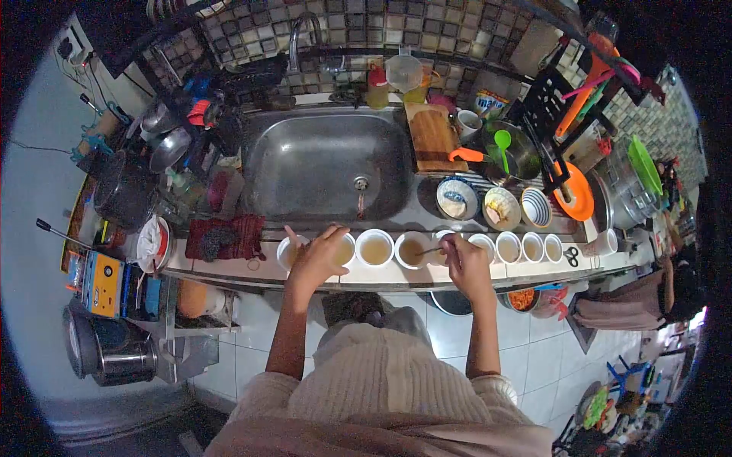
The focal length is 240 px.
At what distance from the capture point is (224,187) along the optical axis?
55.3 cm

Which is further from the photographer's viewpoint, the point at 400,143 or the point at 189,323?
the point at 189,323

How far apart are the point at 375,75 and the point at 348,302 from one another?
1.17m

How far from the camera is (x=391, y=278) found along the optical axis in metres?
0.49

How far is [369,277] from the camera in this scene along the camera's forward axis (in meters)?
0.50

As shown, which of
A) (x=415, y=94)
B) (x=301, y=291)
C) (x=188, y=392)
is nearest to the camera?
(x=301, y=291)

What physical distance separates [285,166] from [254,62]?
38.1cm

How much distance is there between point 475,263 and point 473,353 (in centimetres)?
17.2

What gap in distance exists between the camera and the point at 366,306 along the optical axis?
1330 millimetres

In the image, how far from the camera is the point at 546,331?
114.3cm

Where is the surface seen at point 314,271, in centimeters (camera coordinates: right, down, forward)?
(-6.4, 5.4, 35.0)

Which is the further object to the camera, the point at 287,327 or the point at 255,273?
the point at 255,273

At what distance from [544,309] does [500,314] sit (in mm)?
360

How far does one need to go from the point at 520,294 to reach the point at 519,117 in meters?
1.17

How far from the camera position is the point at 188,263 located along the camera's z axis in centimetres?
50.7

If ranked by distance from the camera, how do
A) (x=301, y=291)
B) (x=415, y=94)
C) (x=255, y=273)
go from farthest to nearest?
1. (x=415, y=94)
2. (x=255, y=273)
3. (x=301, y=291)

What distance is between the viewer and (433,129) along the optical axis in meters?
0.56

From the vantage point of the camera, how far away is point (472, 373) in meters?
0.34

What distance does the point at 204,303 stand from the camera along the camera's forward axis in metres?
1.03

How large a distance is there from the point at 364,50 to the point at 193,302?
1259 mm

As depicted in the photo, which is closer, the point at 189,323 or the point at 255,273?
the point at 255,273

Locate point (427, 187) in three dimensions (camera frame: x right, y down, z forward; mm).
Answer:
(179, -122, 567)

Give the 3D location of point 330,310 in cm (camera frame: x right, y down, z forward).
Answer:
(-15.6, 44.3, 133.1)
